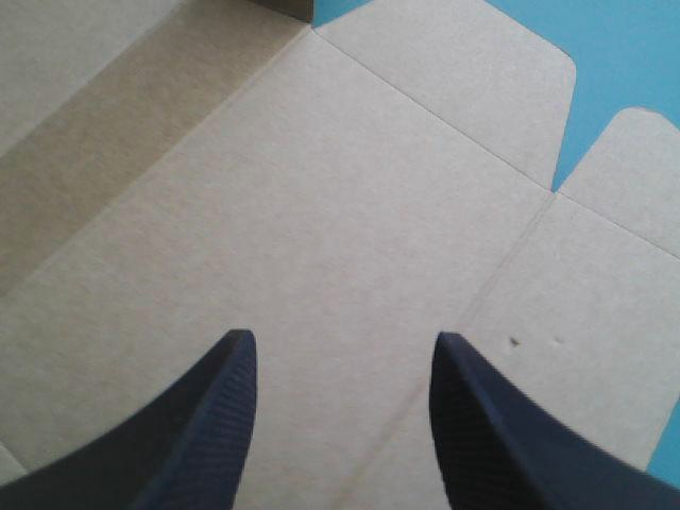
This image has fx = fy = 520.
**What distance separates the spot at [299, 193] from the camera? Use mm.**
289 millimeters.

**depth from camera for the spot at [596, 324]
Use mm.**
275 millimeters.

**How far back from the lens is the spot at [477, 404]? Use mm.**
89 millimeters.

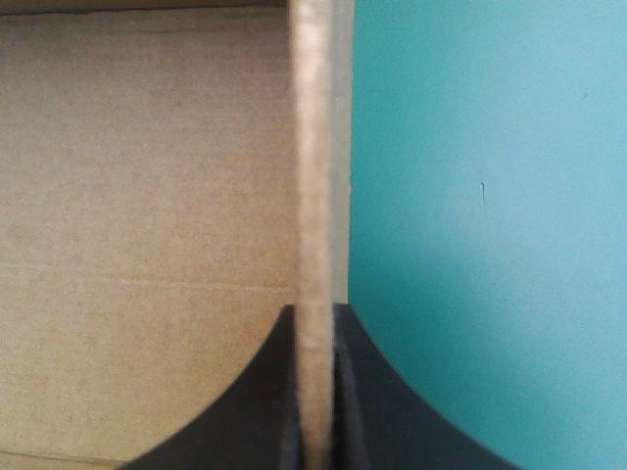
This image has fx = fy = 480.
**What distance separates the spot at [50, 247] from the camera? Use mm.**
182 millimeters.

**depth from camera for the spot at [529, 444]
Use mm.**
279 millimeters.

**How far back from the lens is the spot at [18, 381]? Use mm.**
189 millimeters.

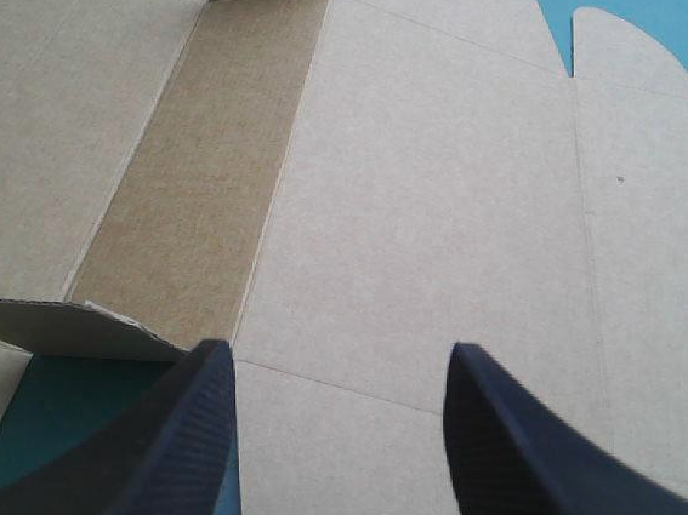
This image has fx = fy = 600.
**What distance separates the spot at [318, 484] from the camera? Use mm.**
265 millimeters.

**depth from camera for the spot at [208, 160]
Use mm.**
351 millimeters.

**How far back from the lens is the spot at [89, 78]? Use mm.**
378 millimeters.

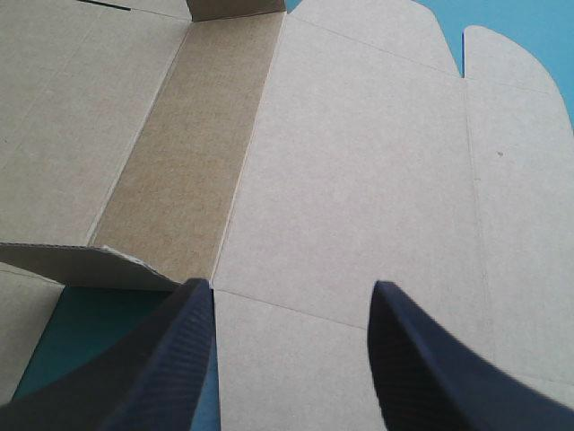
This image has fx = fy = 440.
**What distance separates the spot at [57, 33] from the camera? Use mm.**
410 millimeters.

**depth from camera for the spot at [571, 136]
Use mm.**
413 millimeters.

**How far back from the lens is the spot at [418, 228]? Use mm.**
334 millimeters.

